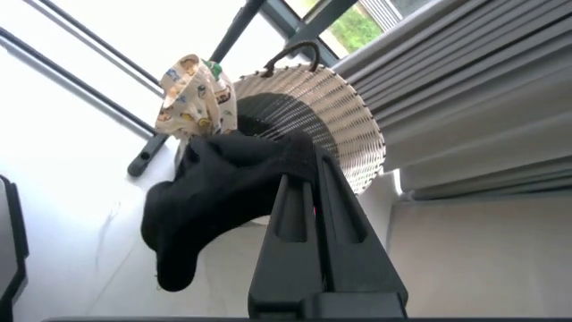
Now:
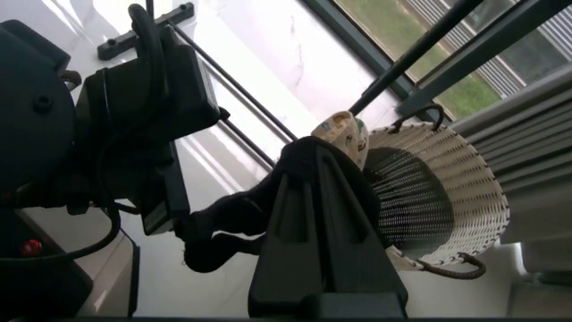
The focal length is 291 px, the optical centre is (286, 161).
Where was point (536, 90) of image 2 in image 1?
[407, 25]
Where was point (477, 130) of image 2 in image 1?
[358, 68]
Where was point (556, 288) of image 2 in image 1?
[423, 202]
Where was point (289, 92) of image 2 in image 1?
[152, 30]
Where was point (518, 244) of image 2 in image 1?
[397, 170]
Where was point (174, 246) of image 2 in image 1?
hidden
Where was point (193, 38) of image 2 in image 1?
out of view
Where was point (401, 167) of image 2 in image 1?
[287, 113]
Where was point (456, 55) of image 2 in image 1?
out of view
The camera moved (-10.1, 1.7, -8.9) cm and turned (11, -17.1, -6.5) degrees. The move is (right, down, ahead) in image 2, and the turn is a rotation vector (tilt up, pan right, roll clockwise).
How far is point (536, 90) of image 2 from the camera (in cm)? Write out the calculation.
Match in image 1: (407, 25)
Lens distortion: small
With the camera's turn undone = (407, 25) rotated by (-11, 17.1, 6.5) degrees = (528, 90)
Shift in x = 528 - 536 = -8 px, too small to triangulate
Depth by eye ~ 87.9 cm
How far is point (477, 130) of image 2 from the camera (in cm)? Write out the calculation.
Match in image 1: (358, 68)
Lens distortion: small
With the camera's turn undone = (358, 68) rotated by (-11, 17.1, 6.5) degrees = (464, 133)
Shift in x = 464 - 477 = -13 px
Pixels from centre = 464 - 286 = 178 px
Depth = (focal length * move right - pixels from centre * move ahead) / shift = (291 * (-10.1) - 178 * (-8.9)) / (-13) = (-2939.1 - (-1584.2)) / (-13) = -1354.9 / (-13) = 104.2 cm
